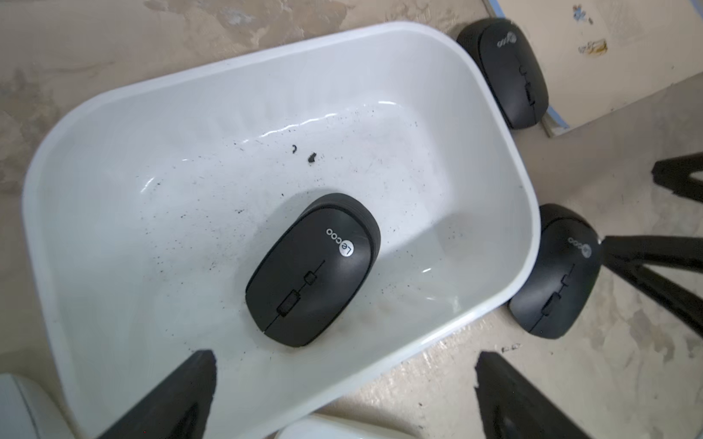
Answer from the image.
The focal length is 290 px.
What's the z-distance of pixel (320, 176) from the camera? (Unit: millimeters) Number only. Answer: 212
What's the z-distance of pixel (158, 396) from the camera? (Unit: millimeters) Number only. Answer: 74
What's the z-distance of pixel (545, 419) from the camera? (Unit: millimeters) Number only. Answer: 69
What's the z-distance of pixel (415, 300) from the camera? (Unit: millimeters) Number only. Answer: 211
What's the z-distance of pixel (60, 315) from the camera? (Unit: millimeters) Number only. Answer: 117
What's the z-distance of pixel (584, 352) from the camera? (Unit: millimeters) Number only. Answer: 236
